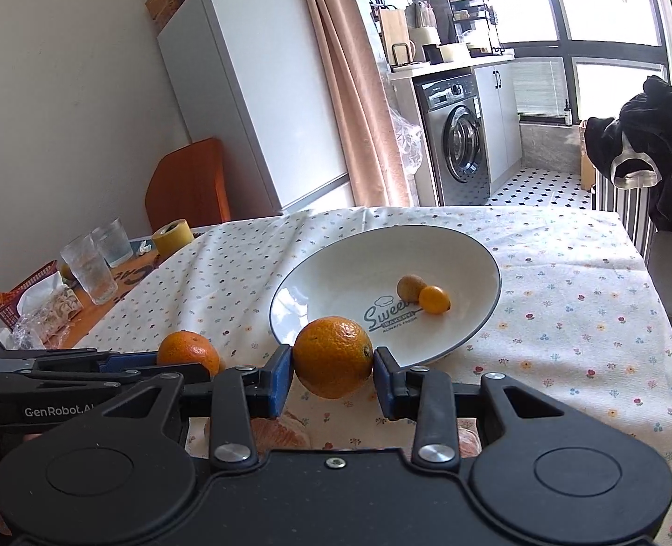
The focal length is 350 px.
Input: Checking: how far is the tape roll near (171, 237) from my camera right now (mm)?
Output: 615 mm
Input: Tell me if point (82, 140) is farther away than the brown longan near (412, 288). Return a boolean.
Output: True
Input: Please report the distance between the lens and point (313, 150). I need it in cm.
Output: 117.7 cm
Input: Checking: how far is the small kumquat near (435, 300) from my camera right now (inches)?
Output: 11.6 in
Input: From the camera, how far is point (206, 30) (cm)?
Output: 86.6 cm
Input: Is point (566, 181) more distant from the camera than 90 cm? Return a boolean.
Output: True
